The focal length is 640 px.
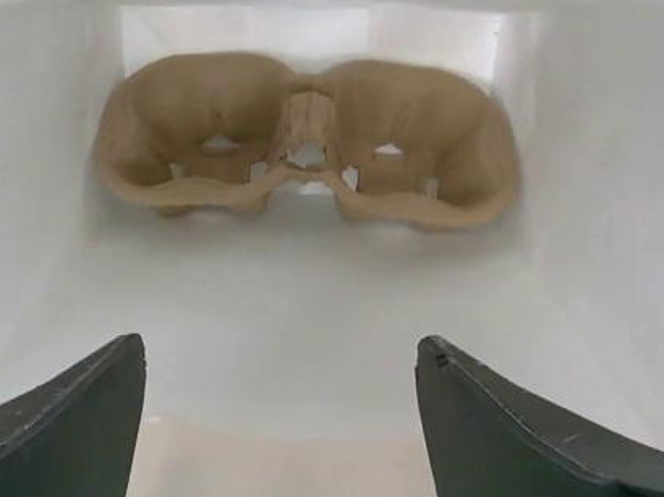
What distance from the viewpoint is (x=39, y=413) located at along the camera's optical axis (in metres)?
0.095

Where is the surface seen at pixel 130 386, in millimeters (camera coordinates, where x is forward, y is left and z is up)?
(133, 44, -29)

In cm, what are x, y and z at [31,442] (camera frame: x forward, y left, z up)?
(8.3, 4.1, -2.7)

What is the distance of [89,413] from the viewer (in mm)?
107

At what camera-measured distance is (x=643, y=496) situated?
0.198 ft

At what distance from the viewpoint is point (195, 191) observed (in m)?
0.320

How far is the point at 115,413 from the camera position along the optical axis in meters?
0.123

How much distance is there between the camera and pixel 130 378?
0.133m

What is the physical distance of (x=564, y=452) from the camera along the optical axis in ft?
0.275

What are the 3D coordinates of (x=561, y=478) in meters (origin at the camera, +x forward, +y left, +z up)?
(0.077, -0.027, -0.027)

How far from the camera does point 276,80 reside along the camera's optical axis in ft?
1.138

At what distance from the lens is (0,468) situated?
0.243 feet

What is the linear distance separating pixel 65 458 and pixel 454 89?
0.998ft

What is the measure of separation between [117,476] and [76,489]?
0.025 meters
